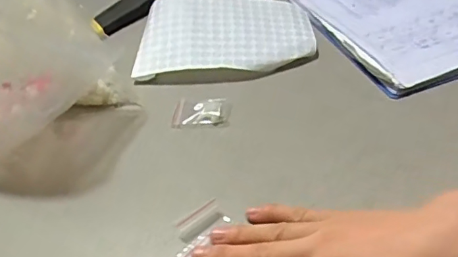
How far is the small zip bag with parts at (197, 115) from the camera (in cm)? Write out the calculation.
Opposite edges: (173, 114), (230, 113)
Real size ≈ 5.7 cm
Size in pixels = sqrt((230 - 173)^2 + (114 - 113)^2) = 57 px
Focal length ≈ 490 px
Distance from the camera = focal length * real size / size in pixels = 490 * 5.7 / 57 = 49.0 cm
